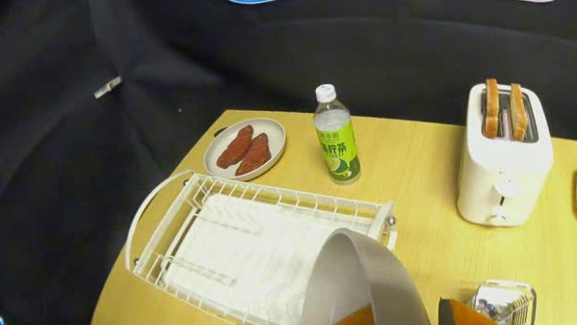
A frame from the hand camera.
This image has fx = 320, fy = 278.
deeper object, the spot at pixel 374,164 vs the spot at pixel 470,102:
The spot at pixel 374,164.
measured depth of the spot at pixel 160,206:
27.2 inches.
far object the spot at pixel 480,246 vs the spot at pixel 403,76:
The spot at pixel 403,76.
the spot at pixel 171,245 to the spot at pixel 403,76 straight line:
25.1 inches.
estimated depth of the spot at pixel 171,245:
22.9 inches.
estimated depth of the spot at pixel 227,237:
21.6 inches.
